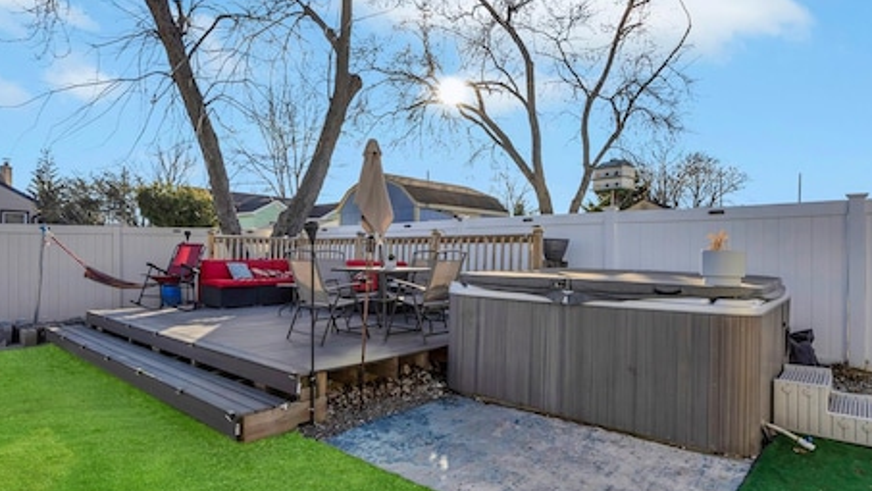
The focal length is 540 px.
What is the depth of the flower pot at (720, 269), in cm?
356.2
